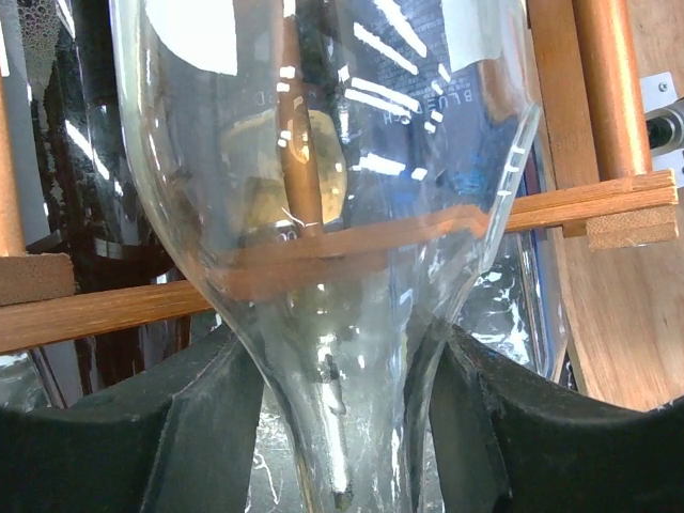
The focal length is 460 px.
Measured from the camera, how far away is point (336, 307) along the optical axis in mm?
100

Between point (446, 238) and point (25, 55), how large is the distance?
0.129 m

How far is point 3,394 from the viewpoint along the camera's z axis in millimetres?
223

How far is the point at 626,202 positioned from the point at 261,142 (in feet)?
0.300

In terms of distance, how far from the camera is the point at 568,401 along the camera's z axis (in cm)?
7.3

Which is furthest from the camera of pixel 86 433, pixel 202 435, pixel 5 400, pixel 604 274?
pixel 604 274

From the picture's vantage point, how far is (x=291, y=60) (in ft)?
0.306

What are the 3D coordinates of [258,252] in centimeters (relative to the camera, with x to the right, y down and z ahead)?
(-1.8, -0.1, 10.1)

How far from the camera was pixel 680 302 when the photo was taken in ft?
1.271

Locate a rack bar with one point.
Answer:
[45, 314]

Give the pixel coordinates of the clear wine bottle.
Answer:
(333, 160)

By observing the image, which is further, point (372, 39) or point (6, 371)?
point (6, 371)

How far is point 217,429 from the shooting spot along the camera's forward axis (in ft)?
0.308

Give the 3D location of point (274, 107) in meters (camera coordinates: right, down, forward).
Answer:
(-0.014, -0.031, 0.095)

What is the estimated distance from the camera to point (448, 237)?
106 mm

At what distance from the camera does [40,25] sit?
0.137 metres

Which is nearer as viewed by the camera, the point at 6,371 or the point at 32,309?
the point at 32,309

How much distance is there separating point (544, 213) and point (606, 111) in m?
0.031
